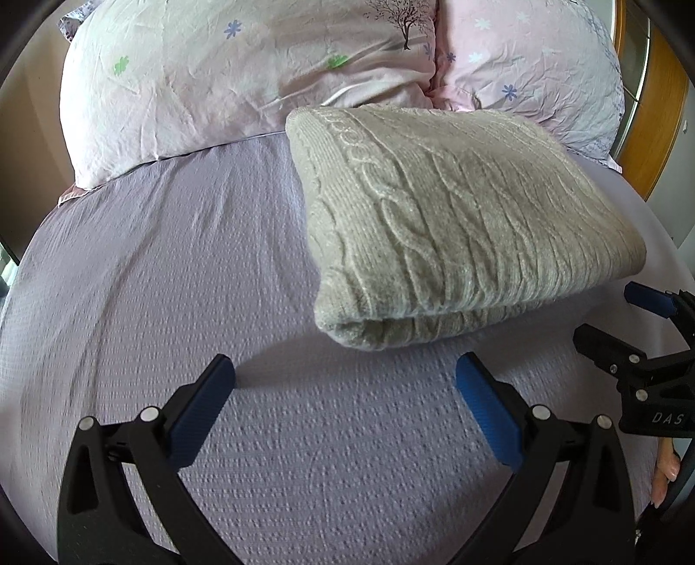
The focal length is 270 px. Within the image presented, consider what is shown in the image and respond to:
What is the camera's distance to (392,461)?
0.291 ft

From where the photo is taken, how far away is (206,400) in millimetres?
80

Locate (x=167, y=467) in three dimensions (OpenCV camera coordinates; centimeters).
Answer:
(-4.4, 4.5, 4.2)

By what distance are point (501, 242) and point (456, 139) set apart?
0.204ft

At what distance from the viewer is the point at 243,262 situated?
5.79 inches

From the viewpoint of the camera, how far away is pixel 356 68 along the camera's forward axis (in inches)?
8.30

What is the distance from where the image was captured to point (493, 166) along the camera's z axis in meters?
0.101

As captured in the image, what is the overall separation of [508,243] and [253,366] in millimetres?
120

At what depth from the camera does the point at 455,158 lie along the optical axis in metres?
0.095

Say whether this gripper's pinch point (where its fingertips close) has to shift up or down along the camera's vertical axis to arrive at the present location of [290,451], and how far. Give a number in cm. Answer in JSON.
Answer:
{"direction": "down", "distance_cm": 3.3}

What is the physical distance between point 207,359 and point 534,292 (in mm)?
152

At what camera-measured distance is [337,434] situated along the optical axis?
0.096 metres

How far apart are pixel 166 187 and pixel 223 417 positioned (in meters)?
0.221

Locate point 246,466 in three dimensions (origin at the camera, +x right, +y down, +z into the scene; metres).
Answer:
(-0.041, 0.075, 0.085)

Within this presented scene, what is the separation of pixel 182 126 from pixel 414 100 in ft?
0.842

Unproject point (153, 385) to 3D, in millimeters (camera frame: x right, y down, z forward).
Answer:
(-97, 51, 102)

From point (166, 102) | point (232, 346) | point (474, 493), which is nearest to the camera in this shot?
point (474, 493)

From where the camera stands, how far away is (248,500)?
7.6 cm

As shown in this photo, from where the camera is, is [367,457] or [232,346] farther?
[232,346]

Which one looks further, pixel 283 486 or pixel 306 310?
pixel 306 310

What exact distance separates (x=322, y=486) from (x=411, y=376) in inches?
2.42

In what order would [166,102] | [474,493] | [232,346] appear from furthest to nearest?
[166,102], [232,346], [474,493]

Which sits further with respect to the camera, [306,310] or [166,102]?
[166,102]

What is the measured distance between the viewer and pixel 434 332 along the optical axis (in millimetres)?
104

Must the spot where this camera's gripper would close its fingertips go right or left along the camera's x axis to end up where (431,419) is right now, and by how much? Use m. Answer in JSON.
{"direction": "right", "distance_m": 0.037}

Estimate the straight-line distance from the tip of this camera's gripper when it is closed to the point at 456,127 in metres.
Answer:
0.147

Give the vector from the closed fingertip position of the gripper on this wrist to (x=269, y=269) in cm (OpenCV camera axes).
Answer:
(-4.2, -4.3, 1.3)
